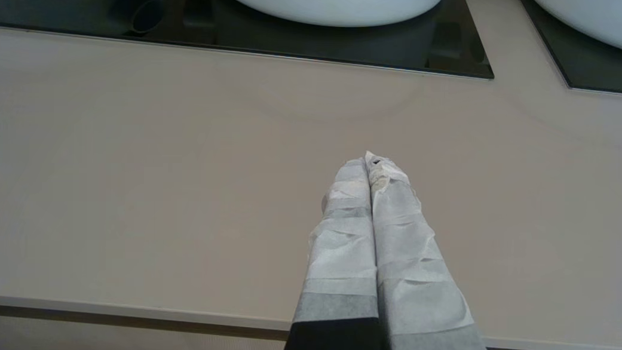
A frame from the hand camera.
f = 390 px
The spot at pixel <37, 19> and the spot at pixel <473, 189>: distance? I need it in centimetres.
About 47.5cm, straight-line.

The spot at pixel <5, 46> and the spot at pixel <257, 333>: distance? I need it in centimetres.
About 38.7cm, straight-line.

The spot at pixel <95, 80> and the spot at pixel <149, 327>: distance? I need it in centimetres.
About 24.7cm, straight-line.

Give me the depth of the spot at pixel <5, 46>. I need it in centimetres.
It's roughly 40.1cm from the lens.

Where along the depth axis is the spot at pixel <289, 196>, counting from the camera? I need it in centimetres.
Around 28.9cm.

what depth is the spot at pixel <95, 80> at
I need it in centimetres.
Depth: 37.1cm.

